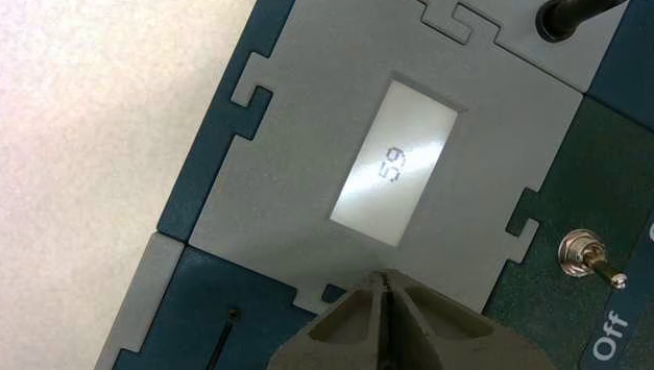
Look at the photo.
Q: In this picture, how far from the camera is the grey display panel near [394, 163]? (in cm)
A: 14.5
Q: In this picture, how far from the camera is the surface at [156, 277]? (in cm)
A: 13.8
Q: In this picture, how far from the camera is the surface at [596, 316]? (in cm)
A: 15.4
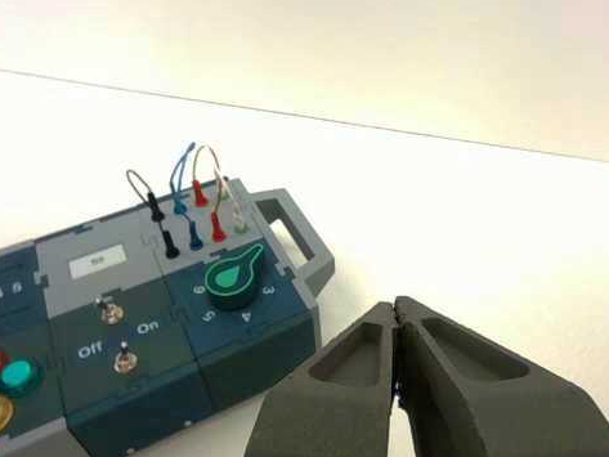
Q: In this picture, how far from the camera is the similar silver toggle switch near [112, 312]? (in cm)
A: 48.7
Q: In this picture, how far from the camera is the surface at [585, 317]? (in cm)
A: 54.5
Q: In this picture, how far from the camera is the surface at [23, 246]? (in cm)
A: 55.8
